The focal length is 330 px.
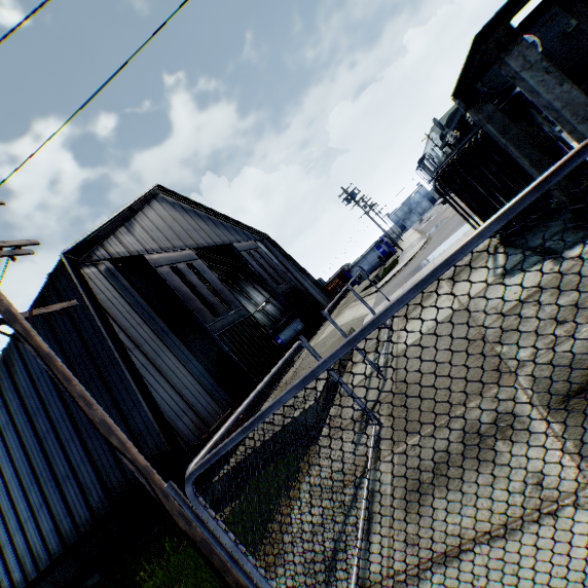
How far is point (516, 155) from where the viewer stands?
20.8 feet

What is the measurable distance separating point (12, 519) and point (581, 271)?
2504 centimetres

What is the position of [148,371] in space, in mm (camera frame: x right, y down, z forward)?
(-6007, 3191, 13727)

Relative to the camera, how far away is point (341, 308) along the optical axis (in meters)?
28.7

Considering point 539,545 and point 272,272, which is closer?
point 539,545

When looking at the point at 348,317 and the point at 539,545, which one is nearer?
the point at 539,545

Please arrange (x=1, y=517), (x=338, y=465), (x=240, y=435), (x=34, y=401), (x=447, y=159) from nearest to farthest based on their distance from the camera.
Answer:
(x=240, y=435), (x=338, y=465), (x=447, y=159), (x=34, y=401), (x=1, y=517)

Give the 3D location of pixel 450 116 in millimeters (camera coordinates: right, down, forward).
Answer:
(16147, -18295, 33371)

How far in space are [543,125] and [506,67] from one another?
15.4 feet

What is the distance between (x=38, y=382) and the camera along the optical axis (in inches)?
611

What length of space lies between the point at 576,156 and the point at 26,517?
23641mm

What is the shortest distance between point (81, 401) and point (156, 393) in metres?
8.78

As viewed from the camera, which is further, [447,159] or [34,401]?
[34,401]

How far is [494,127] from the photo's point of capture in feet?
20.6

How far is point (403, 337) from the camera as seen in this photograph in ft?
31.2

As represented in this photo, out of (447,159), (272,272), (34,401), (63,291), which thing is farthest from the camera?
(272,272)

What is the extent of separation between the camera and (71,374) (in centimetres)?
525

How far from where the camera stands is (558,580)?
2225mm

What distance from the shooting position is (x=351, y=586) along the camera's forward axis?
3298mm

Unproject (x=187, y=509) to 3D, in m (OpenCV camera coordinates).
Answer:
(-0.86, 1.74, 2.71)

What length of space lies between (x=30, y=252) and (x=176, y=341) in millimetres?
9961

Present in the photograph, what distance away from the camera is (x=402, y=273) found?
22776mm

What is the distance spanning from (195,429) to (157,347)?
4.01 m
